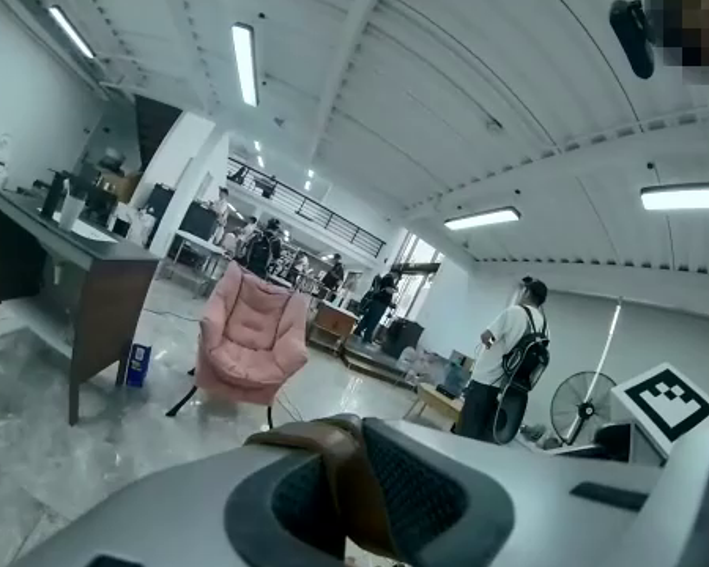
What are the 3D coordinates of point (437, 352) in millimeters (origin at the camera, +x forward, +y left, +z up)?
(4458, -1654, -1351)

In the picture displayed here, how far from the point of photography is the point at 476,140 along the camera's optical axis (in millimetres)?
1973

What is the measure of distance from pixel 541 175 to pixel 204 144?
4425 mm

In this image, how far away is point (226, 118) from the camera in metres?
3.18

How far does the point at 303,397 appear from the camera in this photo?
1919mm

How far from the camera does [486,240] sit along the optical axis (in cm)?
364.1

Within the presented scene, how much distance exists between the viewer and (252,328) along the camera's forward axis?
1504mm

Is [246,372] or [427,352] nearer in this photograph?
[246,372]

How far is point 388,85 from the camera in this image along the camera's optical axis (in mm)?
1852

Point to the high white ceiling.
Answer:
(371,79)

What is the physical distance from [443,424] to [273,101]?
4.71 m

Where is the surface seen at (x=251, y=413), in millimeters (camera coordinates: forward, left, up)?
(1352, 684, -846)

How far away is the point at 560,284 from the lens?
2858 millimetres

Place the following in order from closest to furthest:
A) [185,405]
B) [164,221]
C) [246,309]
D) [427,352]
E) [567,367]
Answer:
[185,405], [246,309], [567,367], [164,221], [427,352]

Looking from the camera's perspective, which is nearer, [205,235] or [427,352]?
[205,235]

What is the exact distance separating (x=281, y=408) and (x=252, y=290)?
0.90 metres

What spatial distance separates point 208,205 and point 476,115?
12.866 feet

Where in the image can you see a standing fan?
[577, 407]

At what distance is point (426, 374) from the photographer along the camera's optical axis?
3700mm
